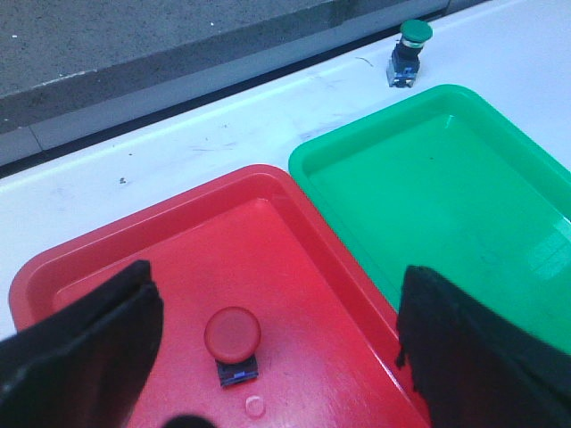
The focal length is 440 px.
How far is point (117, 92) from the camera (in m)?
0.438
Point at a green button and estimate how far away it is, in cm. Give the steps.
Position in the image: (415, 30)
Edge pixels: (401, 31), (432, 31)
Span in pixels = 432 - 401 = 31 px
Real span: about 3.8 cm
Distance = focal length * real span / span in pixels = 440 * 3.8 / 31 = 53.9 cm
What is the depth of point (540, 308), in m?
0.398
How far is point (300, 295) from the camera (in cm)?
38.7
